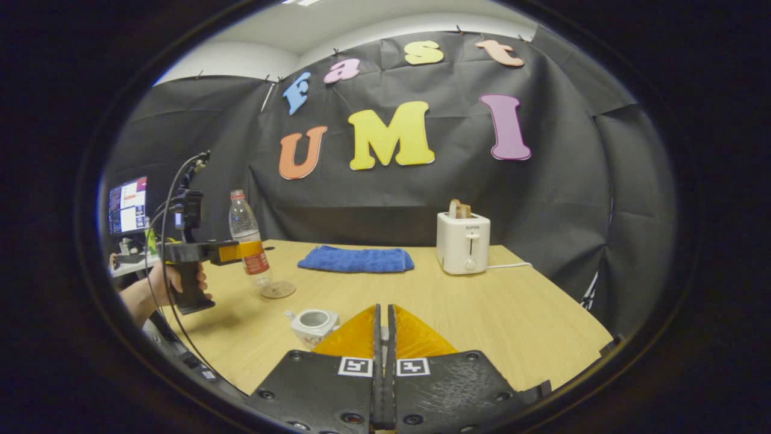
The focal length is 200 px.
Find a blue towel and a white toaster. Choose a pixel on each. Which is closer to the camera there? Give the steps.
Blue towel: pixel (327, 258), depth ≈ 62.4 cm
White toaster: pixel (461, 232), depth ≈ 47.1 cm
Compare the depths: 47.1 < 62.4
Closer to the camera: white toaster
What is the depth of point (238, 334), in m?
0.24
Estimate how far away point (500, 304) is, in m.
0.33
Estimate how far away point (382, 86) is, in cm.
68.2
